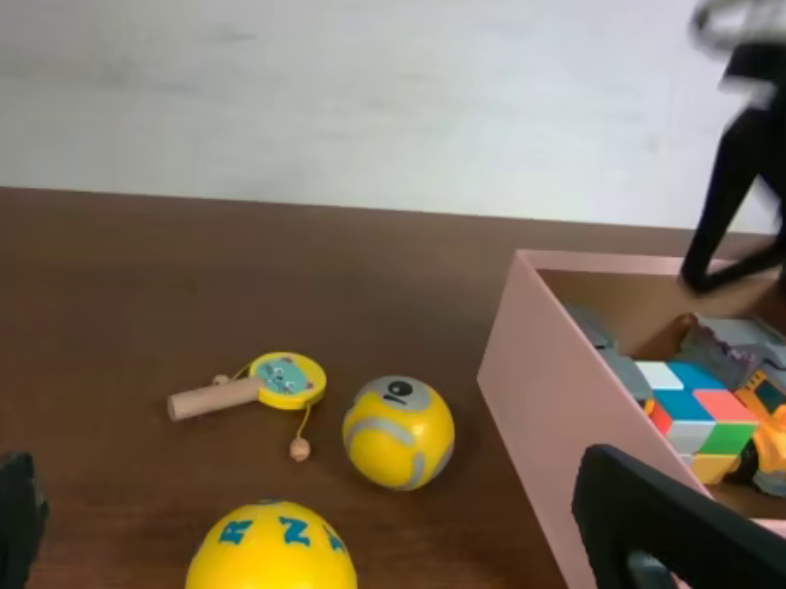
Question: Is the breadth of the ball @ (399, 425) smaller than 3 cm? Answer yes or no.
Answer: No

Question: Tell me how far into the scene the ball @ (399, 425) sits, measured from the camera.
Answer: About 27.4 cm

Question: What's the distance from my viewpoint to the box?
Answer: About 27.2 cm

